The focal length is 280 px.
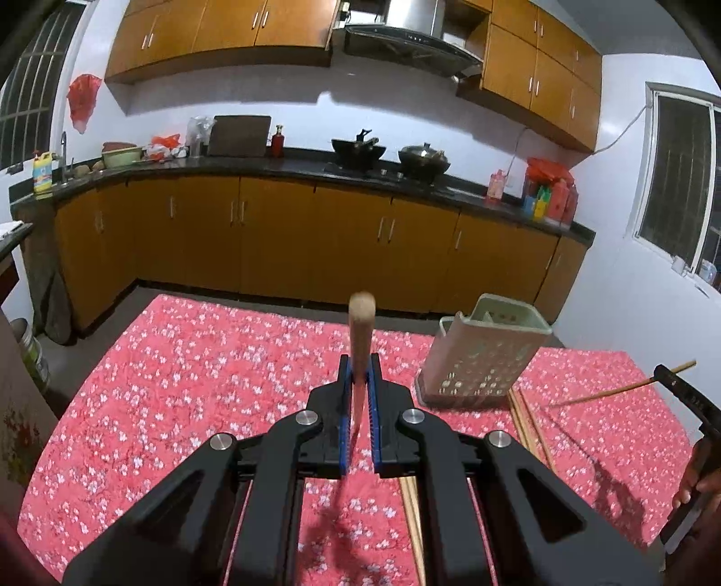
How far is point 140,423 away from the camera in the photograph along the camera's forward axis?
21.0 cm

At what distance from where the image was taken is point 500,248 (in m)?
1.482

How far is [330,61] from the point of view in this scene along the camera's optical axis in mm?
1313

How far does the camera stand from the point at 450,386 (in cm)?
31.7

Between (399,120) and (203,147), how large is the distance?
1.337m

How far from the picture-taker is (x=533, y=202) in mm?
1725

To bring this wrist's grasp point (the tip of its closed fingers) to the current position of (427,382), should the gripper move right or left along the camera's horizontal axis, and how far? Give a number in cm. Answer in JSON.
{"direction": "right", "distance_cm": 8.5}

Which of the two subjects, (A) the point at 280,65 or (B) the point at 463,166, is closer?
(A) the point at 280,65

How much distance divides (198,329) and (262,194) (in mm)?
1041

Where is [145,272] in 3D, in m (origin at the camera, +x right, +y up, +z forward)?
(-1.334, 0.123, 1.357)

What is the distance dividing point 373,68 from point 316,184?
102.3cm

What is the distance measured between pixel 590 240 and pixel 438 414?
6.717 feet

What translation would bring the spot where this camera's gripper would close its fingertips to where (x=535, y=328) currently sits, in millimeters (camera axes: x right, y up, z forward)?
(202, -6, 142)

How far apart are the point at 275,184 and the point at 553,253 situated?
1.749 metres

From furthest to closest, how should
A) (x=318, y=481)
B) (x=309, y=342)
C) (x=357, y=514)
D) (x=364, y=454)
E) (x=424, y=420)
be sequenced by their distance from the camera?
(x=309, y=342) > (x=364, y=454) > (x=318, y=481) > (x=357, y=514) > (x=424, y=420)

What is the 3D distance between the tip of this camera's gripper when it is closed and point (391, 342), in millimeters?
317

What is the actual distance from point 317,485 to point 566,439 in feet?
1.188

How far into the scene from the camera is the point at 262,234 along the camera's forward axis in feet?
4.384

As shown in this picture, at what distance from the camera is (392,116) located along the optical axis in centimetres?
157.8

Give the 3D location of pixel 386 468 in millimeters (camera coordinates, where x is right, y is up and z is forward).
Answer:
(7, -45, 60)

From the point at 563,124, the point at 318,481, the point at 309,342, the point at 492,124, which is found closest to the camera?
the point at 318,481

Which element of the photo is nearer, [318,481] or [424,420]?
[424,420]

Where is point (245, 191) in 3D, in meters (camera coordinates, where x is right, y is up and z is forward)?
(-0.558, 0.495, 1.215)

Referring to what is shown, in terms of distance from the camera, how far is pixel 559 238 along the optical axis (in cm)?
147.5

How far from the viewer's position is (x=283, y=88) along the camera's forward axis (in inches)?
55.77

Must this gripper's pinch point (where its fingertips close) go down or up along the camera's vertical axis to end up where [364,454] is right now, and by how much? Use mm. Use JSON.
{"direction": "down", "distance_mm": 137}

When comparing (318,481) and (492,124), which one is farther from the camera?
(492,124)
